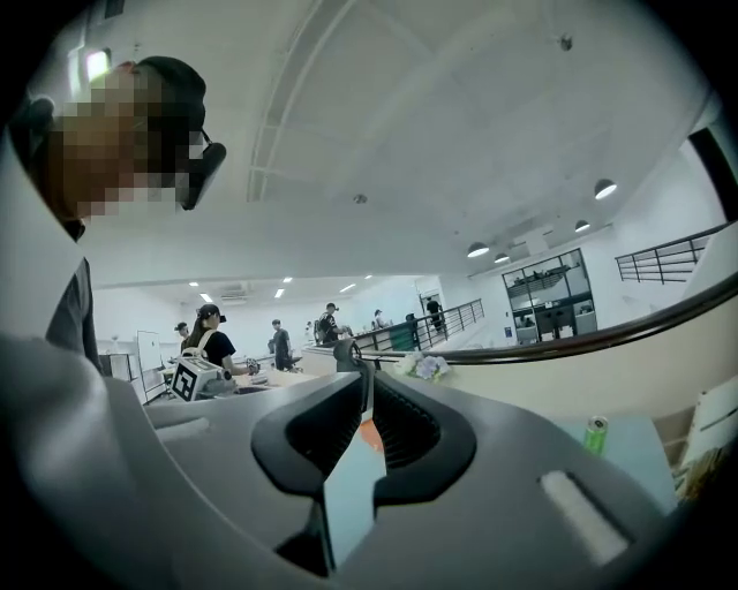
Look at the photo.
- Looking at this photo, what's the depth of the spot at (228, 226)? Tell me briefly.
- From the viewpoint of this photo, the spot at (228, 226) is 2.01 meters away.
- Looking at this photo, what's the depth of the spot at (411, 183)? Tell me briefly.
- From the viewpoint of this photo, the spot at (411, 183) is 2.83 meters away.
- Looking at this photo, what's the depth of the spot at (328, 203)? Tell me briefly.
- From the viewpoint of this photo, the spot at (328, 203) is 3.00 meters away.
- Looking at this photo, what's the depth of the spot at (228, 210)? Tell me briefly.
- From the viewpoint of this photo, the spot at (228, 210) is 2.02 meters away.
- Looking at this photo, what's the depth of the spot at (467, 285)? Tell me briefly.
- From the viewpoint of this photo, the spot at (467, 285) is 6.33 meters away.
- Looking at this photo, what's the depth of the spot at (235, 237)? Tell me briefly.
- From the viewpoint of this photo, the spot at (235, 237) is 2.05 meters away.
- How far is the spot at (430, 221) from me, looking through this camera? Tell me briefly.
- The spot at (430, 221) is at a depth of 3.96 meters.
